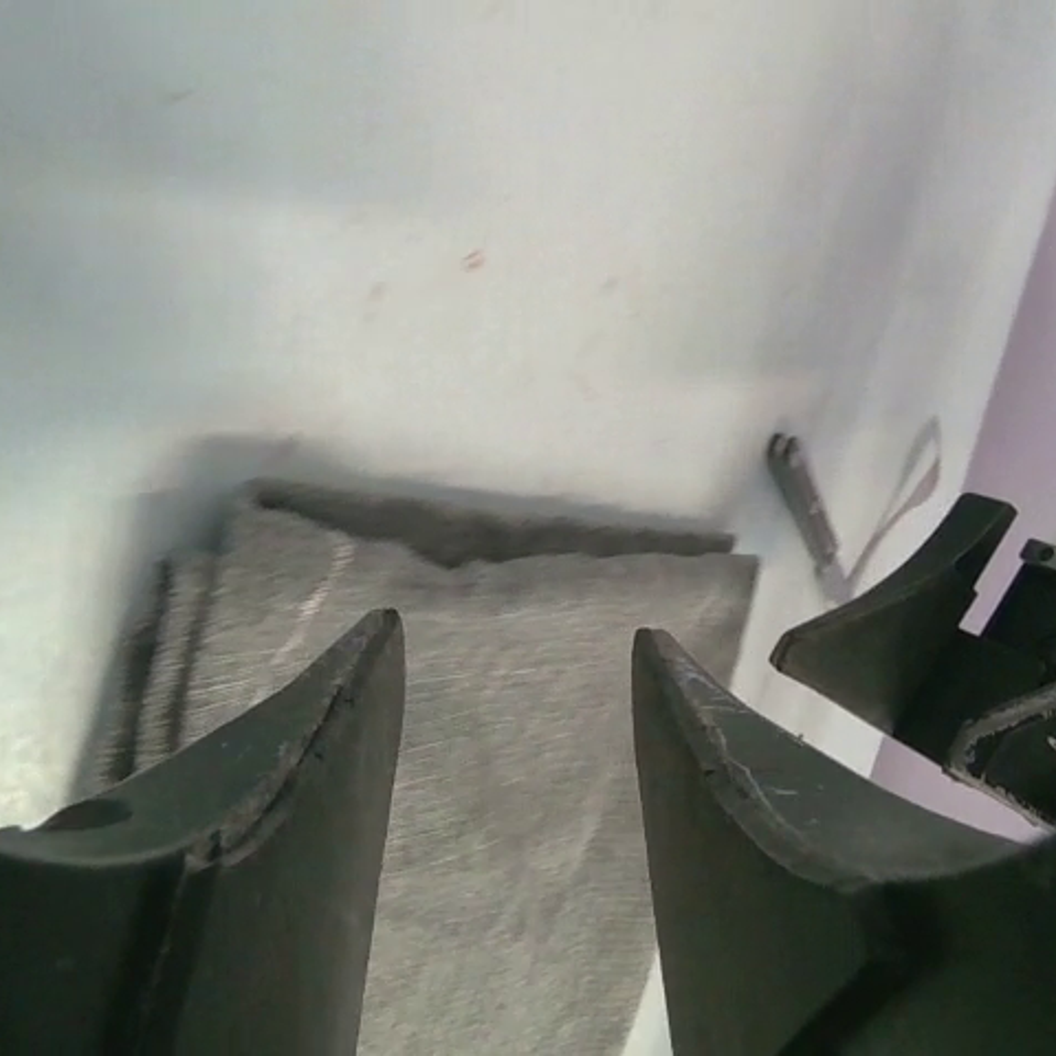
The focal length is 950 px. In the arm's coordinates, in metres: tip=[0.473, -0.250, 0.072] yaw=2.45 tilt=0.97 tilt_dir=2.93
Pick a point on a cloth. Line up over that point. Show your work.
Cloth: pixel (511, 929)
Where the gripper would land: (297, 548)
Offset right in the image ≈ 0.060 m
Offset up in the image ≈ -0.162 m
Image right, in the arm's axes = (cos(yaw), sin(yaw)) = (cos(2.45), sin(2.45)) = (-0.770, 0.638)
Image up, in the arm's axes = (-sin(yaw), cos(yaw)) = (-0.638, -0.770)
Move = offset right * image right + offset up * image up = 0.060 * (-0.770, 0.638) + (-0.162) * (-0.638, -0.770) = (0.057, 0.163) m
New position = tip + move = (0.473, -0.250) + (0.057, 0.163) = (0.530, -0.087) m
Length of the move = sqrt(0.057^2 + 0.163^2) = 0.173 m
Lined up already (within 0.02 m)? 0.173 >= 0.02, so no
